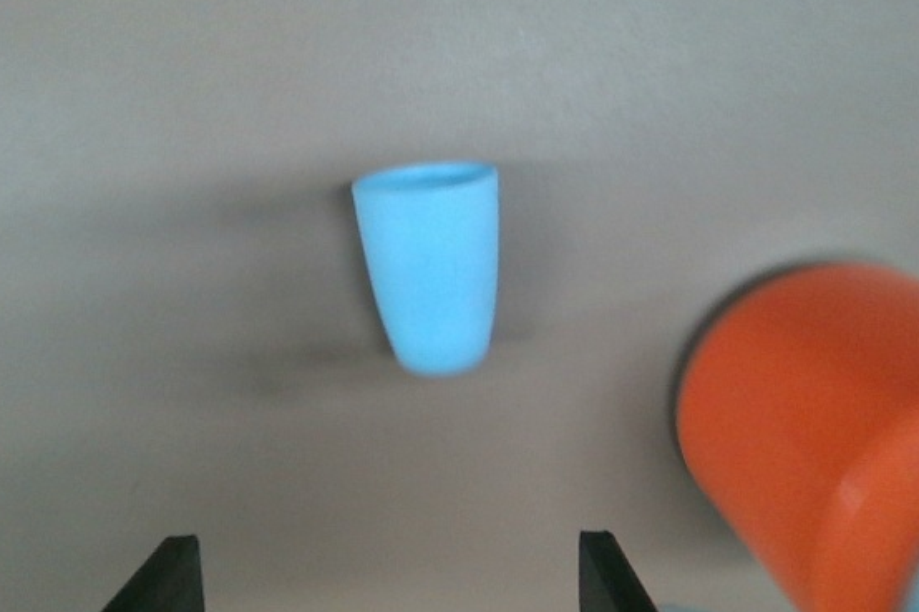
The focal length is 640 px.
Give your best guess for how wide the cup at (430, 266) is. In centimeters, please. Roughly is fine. Roughly 7 cm.
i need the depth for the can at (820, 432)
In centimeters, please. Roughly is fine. Roughly 27 cm.
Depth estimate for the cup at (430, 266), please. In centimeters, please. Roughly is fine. Roughly 33 cm.
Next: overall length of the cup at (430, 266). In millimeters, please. Roughly 122 mm.
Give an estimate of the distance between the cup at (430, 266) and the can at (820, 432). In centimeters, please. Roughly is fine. Roughly 19 cm.
